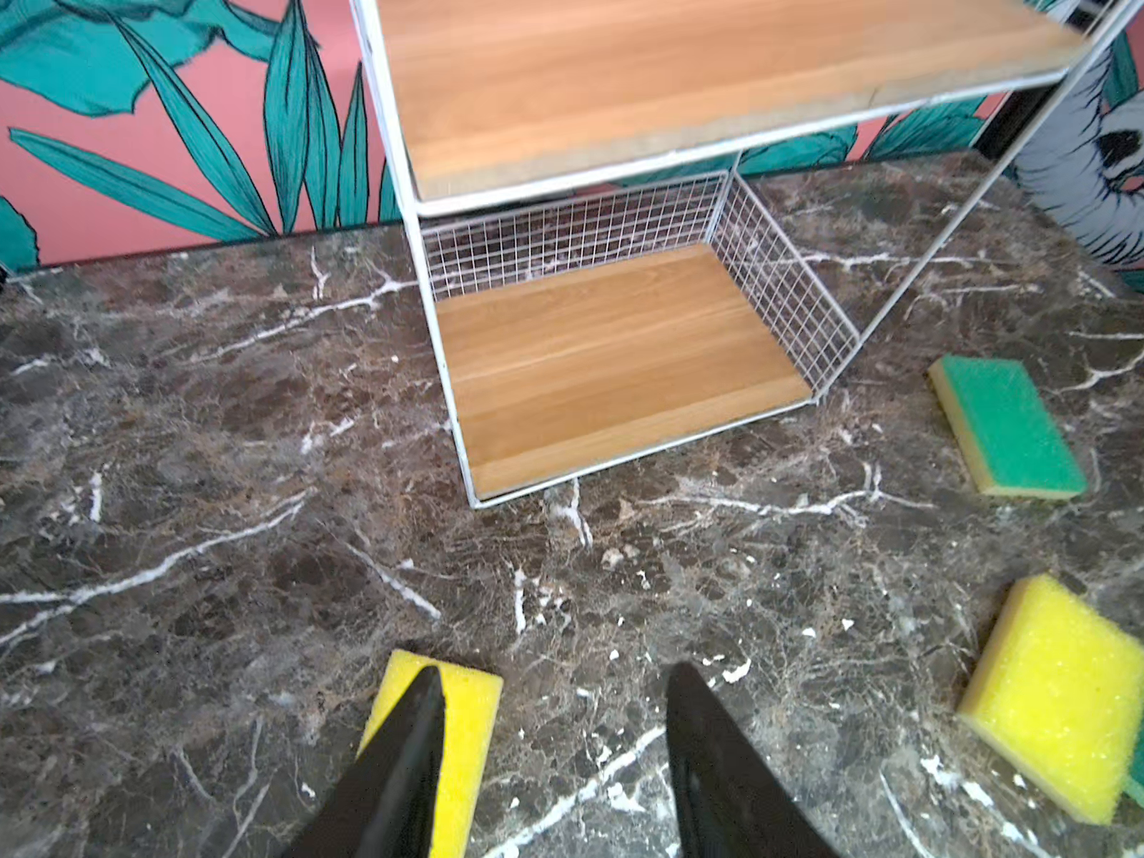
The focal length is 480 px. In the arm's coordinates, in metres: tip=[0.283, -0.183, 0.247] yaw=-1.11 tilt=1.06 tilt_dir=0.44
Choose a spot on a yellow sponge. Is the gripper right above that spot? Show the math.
Yellow sponge: at (474, 707)
Where the gripper would land: (528, 742)
Gap right in the picture ≈ -0.032 m
Gap up in the picture ≈ 0.016 m
Picture right, in the arm's axes = (cos(yaw), sin(yaw)) = (cos(-1.11), sin(-1.11)) = (0.445, -0.896)
Picture up, in the arm's axes = (-sin(yaw), cos(yaw)) = (0.896, 0.445)
Move = gap right * picture right + gap up * picture up = -0.032 * (0.445, -0.896) + 0.016 * (0.896, 0.445) = (0.000, 0.036) m
Target = tip + move = (0.283, -0.183) + (0.000, 0.036) = (0.283, -0.147) m
Length of the move = sqrt(0.000^2 + 0.036^2) = 0.036 m
Lined up (within 0.02 m)? 0.036 >= 0.02, so no
